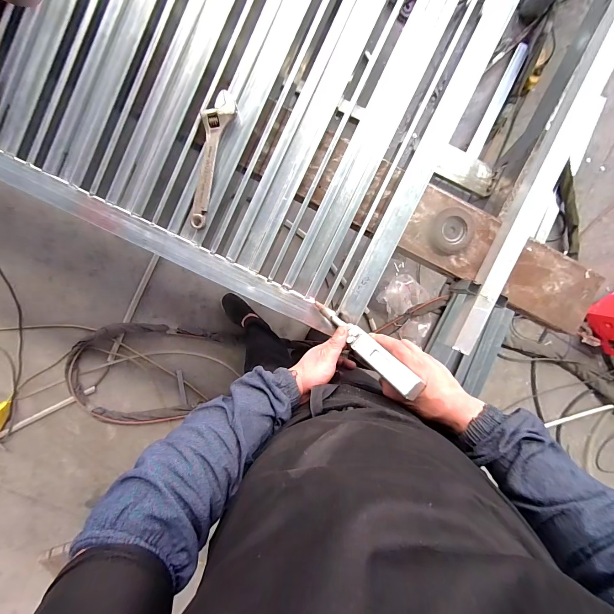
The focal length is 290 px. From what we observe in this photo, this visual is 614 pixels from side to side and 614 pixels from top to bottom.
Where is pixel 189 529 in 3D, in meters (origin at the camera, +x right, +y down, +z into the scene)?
(-0.116, 0.219, 0.288)

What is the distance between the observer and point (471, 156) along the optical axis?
1.28m

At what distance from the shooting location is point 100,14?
0.56 m

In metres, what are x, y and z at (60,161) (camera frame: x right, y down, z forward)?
(-0.471, -0.279, 0.560)

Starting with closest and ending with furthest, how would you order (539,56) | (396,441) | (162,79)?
(396,441)
(162,79)
(539,56)

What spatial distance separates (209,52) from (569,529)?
882mm

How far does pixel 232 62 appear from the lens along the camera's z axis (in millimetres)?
557

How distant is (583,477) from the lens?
0.34 m

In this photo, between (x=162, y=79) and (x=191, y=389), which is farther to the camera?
(x=191, y=389)

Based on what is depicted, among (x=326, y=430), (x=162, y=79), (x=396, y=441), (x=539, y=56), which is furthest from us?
(x=539, y=56)

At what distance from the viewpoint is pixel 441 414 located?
410 millimetres

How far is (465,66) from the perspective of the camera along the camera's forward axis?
574 mm

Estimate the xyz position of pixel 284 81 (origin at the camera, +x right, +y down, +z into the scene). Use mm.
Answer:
(-43, -437, 566)

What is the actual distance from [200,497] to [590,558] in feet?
1.32

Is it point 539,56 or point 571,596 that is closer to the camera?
point 571,596

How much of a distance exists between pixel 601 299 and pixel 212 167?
201.5cm

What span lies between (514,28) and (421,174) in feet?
5.05

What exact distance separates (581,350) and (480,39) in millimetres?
1664

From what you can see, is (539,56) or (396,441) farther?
(539,56)

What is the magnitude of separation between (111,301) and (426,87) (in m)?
1.50

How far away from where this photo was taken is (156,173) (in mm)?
558

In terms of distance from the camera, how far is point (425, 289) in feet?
4.48

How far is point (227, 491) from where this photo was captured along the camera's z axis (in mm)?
336
